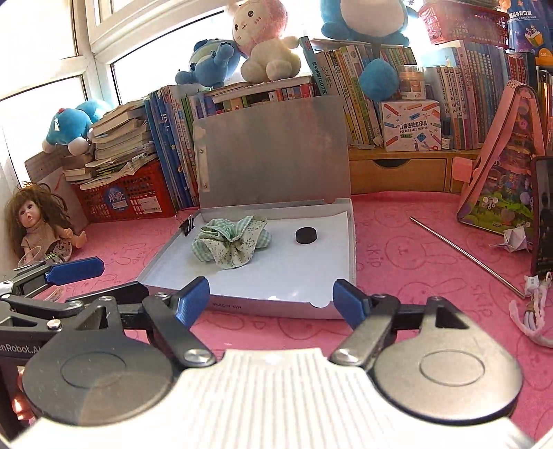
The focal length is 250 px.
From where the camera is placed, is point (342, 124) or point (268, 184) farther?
point (268, 184)

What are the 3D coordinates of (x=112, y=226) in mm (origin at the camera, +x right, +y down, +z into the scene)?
(-450, 20, 621)

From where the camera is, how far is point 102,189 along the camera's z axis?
61.4 centimetres

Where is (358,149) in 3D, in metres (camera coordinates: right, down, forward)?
(0.173, -0.143, 0.492)

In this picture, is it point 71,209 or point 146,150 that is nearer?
point 146,150

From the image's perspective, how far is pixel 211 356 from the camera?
0.055m

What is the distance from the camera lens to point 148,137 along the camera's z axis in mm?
514

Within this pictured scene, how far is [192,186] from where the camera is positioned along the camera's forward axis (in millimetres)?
574

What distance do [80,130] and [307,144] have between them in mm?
606

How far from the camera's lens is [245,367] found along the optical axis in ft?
0.166

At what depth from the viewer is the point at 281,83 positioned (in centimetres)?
44.6

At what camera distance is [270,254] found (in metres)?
0.390

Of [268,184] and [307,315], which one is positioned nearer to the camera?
[307,315]

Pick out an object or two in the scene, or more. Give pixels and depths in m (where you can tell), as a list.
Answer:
- pink worktop (396,242): 0.359 m
- doll (37,225)

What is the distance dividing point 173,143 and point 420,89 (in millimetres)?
520

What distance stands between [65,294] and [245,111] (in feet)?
1.716

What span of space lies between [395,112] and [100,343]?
1.652ft

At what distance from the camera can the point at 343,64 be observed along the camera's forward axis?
1.427ft
